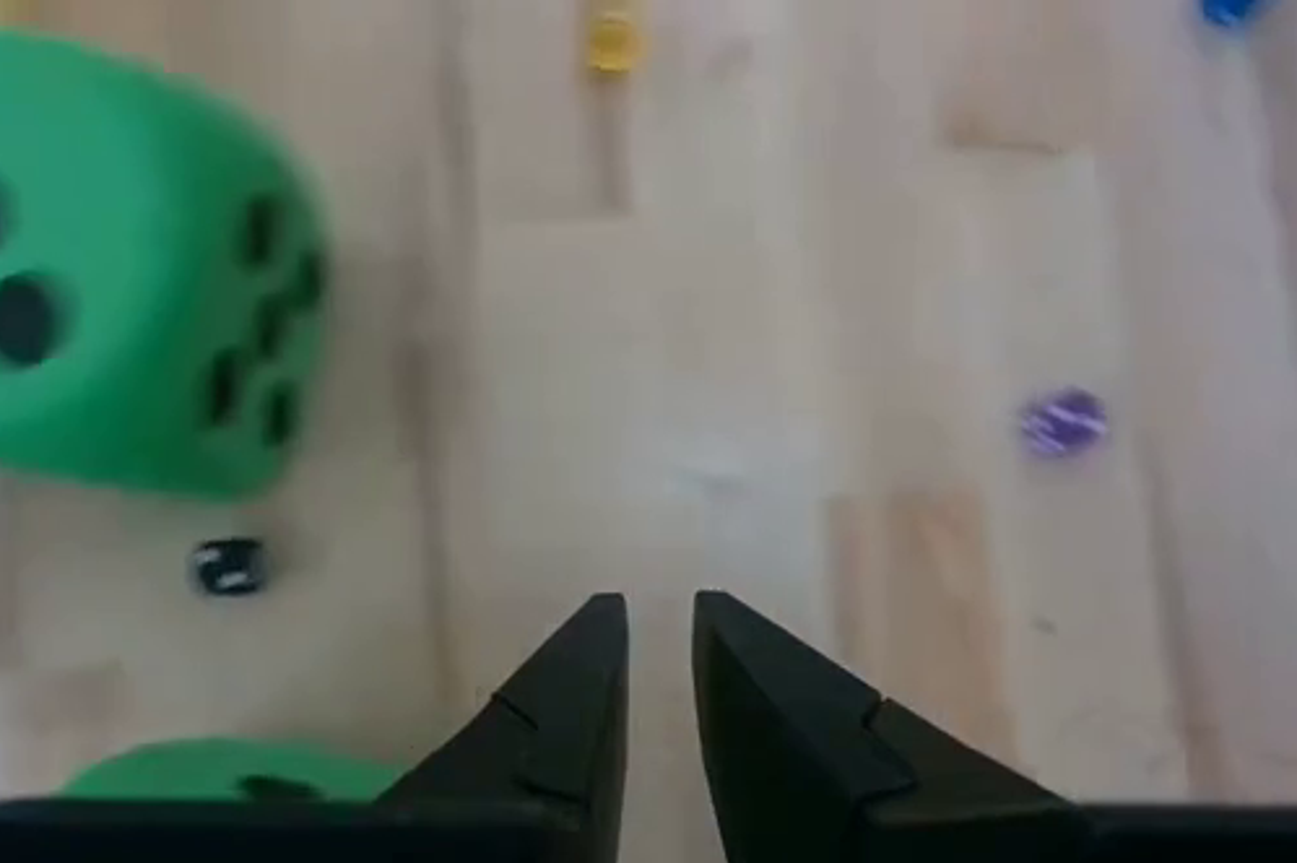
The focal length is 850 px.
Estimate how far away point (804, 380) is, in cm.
21.9
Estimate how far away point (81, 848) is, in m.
0.034
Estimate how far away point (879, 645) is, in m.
0.213
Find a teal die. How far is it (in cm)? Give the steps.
Position in the image: (45, 230)
Edge pixels: (2, 462), (90, 51)
Size in pixels = √((90 - 2)² + (462 - 51)²) = 420 px
Real size ≈ 7.3 cm
Depth = focal length × real size / size in pixels = 850 × 7.3 / 420 = 14.8 cm
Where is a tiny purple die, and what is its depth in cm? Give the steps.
Position in the image: (1061, 419)
Edge pixels: (1026, 437), (1105, 411)
Size in pixels = √((1105 - 1026)² + (437 - 411)²) = 83 px
Real size ≈ 2.1 cm
Depth = focal length × real size / size in pixels = 850 × 2.1 / 83 = 21.5 cm
